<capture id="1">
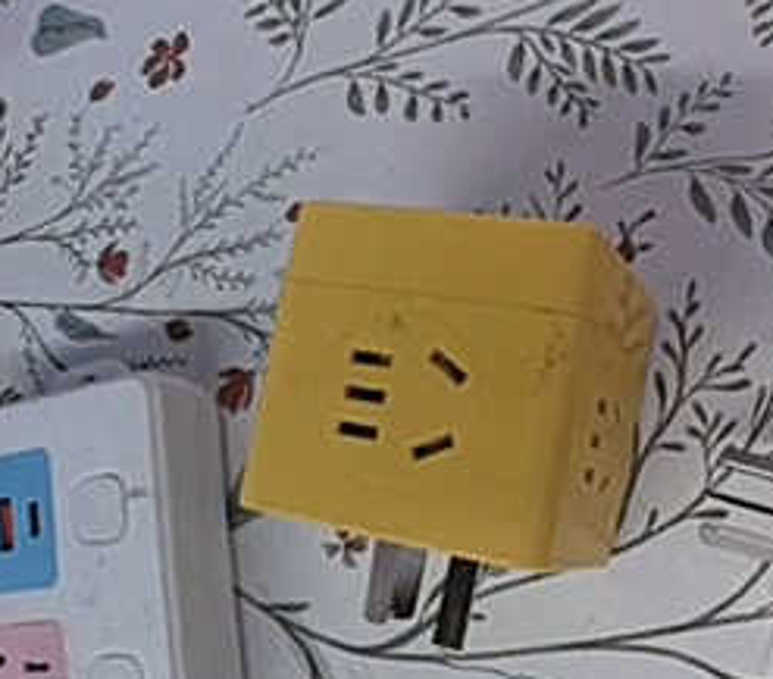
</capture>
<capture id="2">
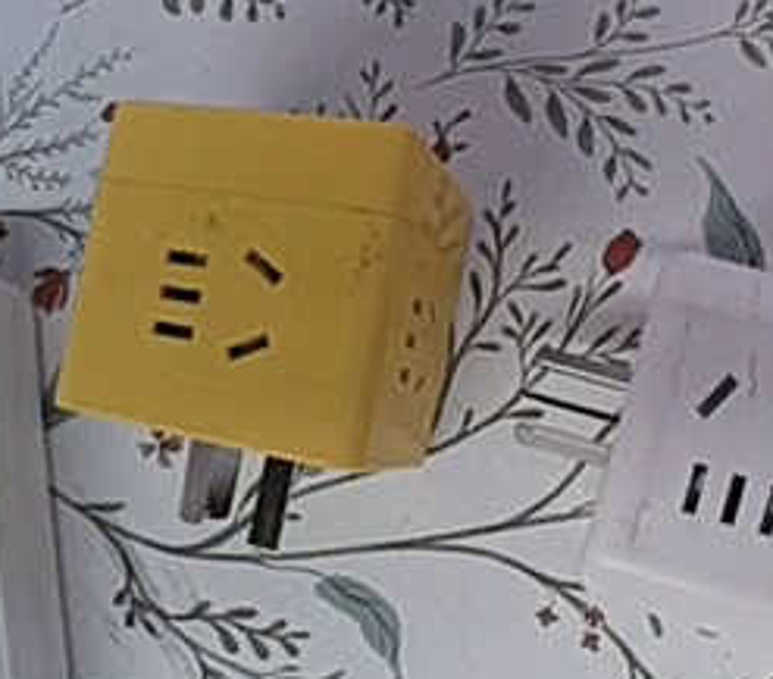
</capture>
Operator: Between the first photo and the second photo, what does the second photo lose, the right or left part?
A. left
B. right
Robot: A
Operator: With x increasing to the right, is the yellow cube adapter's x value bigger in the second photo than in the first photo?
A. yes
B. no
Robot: B
